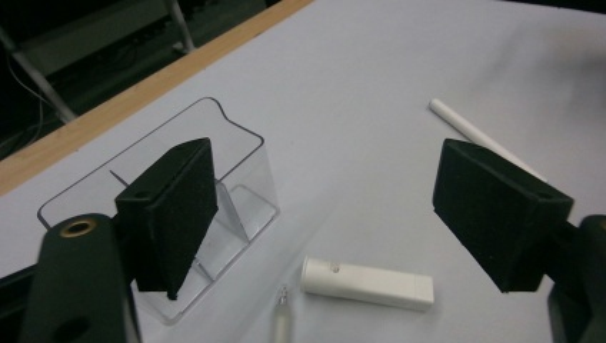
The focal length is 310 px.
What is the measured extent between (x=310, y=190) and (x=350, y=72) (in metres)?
0.21

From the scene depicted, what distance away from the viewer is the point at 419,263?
0.24m

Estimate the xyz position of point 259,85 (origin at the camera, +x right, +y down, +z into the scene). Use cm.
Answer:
(-5.9, -11.8, 42.2)

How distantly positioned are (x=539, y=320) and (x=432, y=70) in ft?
1.01

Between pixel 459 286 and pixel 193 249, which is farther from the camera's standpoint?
pixel 459 286

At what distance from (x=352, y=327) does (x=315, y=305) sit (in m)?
0.03

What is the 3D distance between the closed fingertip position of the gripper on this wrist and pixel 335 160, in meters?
0.21

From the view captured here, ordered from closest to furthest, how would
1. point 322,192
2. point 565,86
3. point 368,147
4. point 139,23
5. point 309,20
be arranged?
point 322,192 < point 368,147 < point 565,86 < point 309,20 < point 139,23

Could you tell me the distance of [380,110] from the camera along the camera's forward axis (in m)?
0.36

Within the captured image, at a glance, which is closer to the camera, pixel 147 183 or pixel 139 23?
pixel 147 183

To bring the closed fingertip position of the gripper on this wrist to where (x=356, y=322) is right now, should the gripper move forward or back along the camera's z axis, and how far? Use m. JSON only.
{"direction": "forward", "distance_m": 0.104}

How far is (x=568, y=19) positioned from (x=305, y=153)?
1.491 feet

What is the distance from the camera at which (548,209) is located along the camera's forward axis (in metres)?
0.07

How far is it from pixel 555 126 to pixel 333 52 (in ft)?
0.95

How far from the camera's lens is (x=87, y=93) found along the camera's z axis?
5.721 ft

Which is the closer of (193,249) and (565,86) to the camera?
(193,249)

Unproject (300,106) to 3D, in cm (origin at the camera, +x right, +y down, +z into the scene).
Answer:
(-0.3, -8.0, 38.3)

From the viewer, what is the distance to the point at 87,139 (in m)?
0.41

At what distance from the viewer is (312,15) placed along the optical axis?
554 millimetres

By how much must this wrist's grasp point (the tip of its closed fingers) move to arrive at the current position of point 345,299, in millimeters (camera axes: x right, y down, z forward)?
(21, 92, 116)

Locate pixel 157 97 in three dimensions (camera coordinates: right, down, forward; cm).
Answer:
(-21.4, -10.9, 45.5)

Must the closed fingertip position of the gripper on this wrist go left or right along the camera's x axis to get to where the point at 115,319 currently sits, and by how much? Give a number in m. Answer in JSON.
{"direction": "left", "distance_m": 0.039}

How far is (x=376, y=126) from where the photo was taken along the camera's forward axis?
346mm

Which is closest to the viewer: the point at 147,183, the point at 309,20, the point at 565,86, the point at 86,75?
the point at 147,183

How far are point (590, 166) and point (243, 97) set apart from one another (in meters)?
0.37

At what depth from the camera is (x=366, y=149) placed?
324 millimetres

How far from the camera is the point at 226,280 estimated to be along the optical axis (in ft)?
0.81
